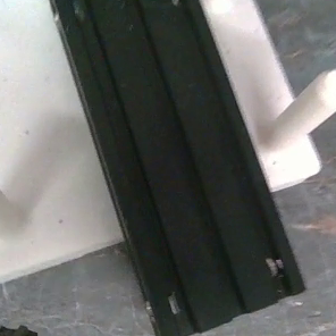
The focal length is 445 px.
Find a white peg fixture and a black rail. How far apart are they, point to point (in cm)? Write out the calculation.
White peg fixture: pixel (22, 155), depth ≈ 17.4 cm
Black rail: pixel (169, 155), depth ≈ 17.3 cm
Difference in the image plane ≈ 5.9 cm
Depth difference = 17.4 - 17.3 = 0.1 cm
Straight-line distance = √(difference in the image plane² + depth difference²) = √(5.9² + 0.1²) = 5.9 cm
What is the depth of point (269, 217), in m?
0.179
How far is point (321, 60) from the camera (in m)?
0.243
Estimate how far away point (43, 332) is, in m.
0.176
